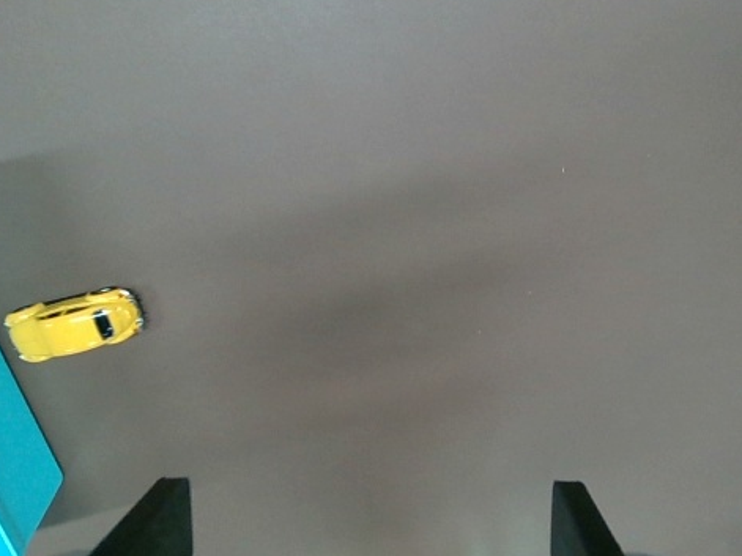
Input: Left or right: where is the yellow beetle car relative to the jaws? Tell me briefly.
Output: Relative to the gripper, the yellow beetle car is on the left.
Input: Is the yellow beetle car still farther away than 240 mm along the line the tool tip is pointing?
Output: Yes.
